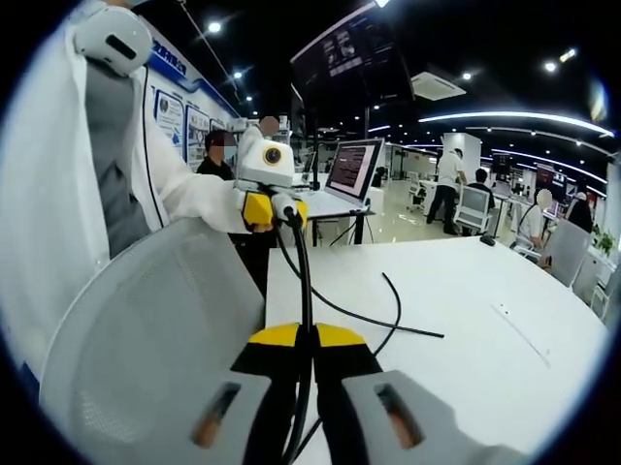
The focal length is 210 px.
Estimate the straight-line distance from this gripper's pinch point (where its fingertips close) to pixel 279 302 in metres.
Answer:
0.337

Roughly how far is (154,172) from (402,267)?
2.235 feet

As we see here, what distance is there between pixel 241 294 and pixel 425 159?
5.895 meters

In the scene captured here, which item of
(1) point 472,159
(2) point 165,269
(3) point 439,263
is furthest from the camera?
(1) point 472,159

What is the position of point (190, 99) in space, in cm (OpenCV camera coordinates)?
(-163.5, -182.2, 196.5)

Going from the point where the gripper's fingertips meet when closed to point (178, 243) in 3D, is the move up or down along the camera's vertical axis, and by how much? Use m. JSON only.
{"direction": "up", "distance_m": 0.046}

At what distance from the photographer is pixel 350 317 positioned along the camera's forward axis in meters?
0.398

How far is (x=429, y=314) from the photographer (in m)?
0.385

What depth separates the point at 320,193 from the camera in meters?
0.891

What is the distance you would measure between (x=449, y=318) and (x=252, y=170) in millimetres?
496

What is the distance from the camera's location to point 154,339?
16.0cm

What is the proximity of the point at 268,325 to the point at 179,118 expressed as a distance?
8.606 ft

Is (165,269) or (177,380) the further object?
(165,269)

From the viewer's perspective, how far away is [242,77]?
9.425 ft

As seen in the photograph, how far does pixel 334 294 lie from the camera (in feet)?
1.562

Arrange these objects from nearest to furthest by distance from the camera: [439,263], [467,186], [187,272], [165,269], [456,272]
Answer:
1. [165,269]
2. [187,272]
3. [456,272]
4. [439,263]
5. [467,186]

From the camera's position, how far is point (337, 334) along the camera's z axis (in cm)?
9.3

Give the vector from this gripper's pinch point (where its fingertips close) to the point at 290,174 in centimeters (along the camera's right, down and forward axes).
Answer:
(-3.1, -14.0, 13.9)

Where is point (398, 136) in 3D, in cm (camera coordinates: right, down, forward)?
(242.8, -271.2, 486.0)

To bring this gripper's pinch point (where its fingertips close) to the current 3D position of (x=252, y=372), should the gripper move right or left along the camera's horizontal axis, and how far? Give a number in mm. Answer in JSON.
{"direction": "left", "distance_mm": 25}

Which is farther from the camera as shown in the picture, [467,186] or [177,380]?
[467,186]

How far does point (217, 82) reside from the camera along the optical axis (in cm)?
264.5

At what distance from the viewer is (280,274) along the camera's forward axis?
1.816ft

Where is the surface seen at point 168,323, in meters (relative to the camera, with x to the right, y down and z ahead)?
(-0.180, 0.113, 0.192)

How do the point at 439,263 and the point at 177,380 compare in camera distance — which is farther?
the point at 439,263

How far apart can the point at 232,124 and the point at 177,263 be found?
4708 mm

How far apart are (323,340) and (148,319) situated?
0.703 feet
